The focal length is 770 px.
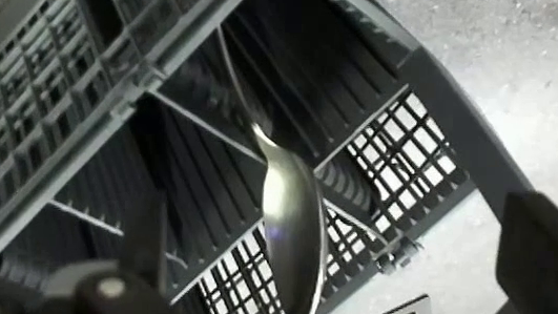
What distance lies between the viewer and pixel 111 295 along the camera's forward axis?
115mm

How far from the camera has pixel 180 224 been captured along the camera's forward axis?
0.292m

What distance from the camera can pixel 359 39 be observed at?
273 millimetres

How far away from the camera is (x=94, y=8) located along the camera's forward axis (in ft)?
0.856

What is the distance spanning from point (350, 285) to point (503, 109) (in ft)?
0.717

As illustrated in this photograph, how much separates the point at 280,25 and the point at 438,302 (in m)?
0.380

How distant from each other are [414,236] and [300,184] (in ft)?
0.284

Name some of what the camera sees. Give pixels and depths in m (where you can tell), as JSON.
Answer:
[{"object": "silvery spoon", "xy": [291, 227], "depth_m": 0.250}, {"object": "dark grey mesh basket", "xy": [5, 88]}]

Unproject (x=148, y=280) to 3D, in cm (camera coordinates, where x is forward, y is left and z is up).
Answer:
(12.6, 2.2, -2.0)

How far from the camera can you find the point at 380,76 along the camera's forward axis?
0.864 feet

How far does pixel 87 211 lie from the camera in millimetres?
248

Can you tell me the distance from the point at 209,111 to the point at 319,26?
60mm

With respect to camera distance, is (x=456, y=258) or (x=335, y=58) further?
(x=456, y=258)

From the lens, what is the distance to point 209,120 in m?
0.248

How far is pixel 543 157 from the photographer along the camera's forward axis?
54.2cm

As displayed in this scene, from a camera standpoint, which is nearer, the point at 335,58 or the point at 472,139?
the point at 472,139

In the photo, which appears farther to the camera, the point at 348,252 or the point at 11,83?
the point at 348,252

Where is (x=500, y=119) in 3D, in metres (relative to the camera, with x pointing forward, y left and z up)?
(0.497, -0.136, 0.024)
